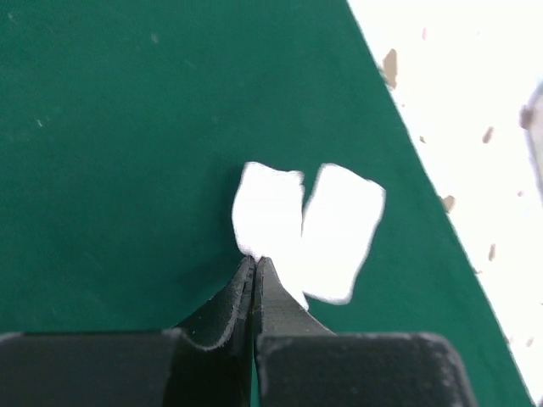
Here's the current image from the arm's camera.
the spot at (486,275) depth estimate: 26.3 cm
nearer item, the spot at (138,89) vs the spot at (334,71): the spot at (138,89)
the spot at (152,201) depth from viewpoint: 14.9 cm
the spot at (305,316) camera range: 8.2 cm
